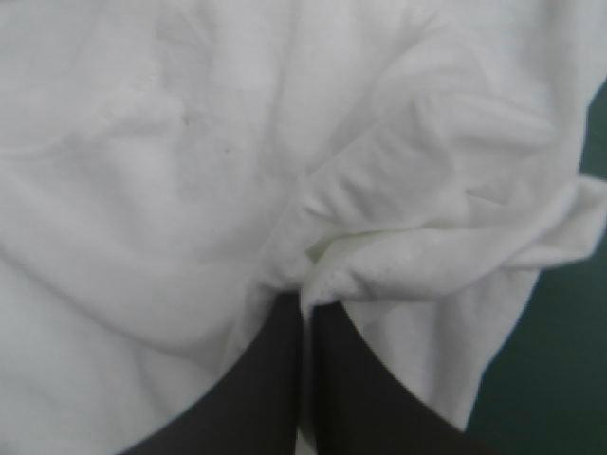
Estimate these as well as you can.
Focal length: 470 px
the depth at the T-shirt at pixel x=142, y=190? Tell me briefly. 153 millimeters from the camera.
Measure the straight-line distance from the T-shirt at pixel x=142, y=190 to the spot at x=88, y=430. Answer in a sentence. That's roughly 91 millimeters.
Could you estimate how far the spot at x=506, y=335 is from the camera? Answer in a sentence. The camera is 135 millimeters from the spot at x=506, y=335.
I'm trying to tell which is farther from the camera, the spot at x=189, y=94 or the spot at x=467, y=263. Tell me briefly. Looks like the spot at x=189, y=94.
is the spot at x=484, y=182 more distant from the lens than the spot at x=88, y=430 No.
Estimate how far from the lens the spot at x=251, y=52 is. Tell me briefly. 141 millimeters from the camera.
72 millimeters — is the spot at x=335, y=201 closer than that to the camera? No.
